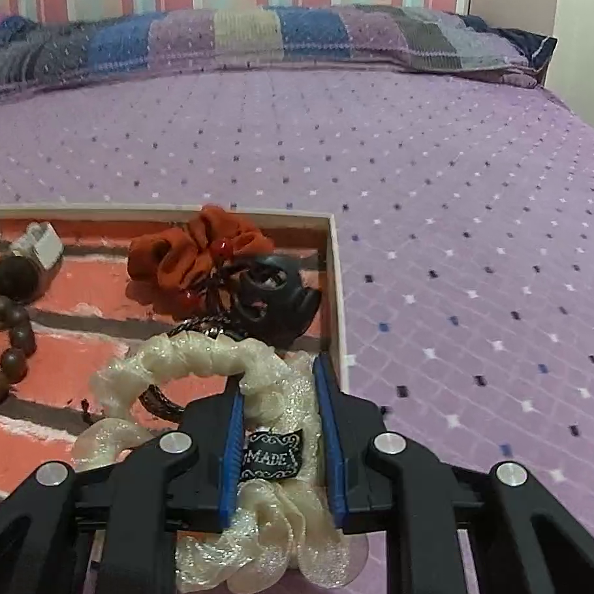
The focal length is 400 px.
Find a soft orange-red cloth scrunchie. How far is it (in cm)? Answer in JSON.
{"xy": [172, 257], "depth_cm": 25.0}
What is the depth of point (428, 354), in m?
0.242
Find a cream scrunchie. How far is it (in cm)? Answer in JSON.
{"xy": [281, 528], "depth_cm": 7.9}
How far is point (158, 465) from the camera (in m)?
0.070
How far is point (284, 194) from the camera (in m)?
0.398
